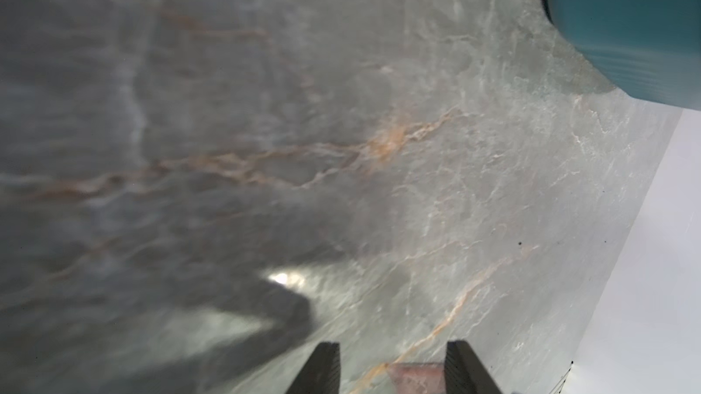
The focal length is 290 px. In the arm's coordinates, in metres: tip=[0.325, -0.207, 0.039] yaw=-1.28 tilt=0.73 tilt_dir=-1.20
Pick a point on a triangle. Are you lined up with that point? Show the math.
Triangle: at (417, 380)
Where the gripper would land if it went straight down: (347, 314)
Offset right in the picture: about 0.040 m
Offset up in the picture: about -0.071 m
Picture right, in the arm's axes = (cos(yaw), sin(yaw)) = (cos(-1.28), sin(-1.28)) = (0.287, -0.958)
Picture up, in the arm's axes = (-sin(yaw), cos(yaw)) = (0.958, 0.287)
Move = offset right * picture right + offset up * picture up = 0.040 * (0.287, -0.958) + (-0.071) * (0.958, 0.287) = (-0.057, -0.059) m
Goal = tip + move = (0.325, -0.207) + (-0.057, -0.059) = (0.268, -0.266) m
Distance to move = sqrt((-0.057)^2 + (-0.059)^2) = 0.082 m
Lined up (within 0.02 m)? 0.082 >= 0.02, so no
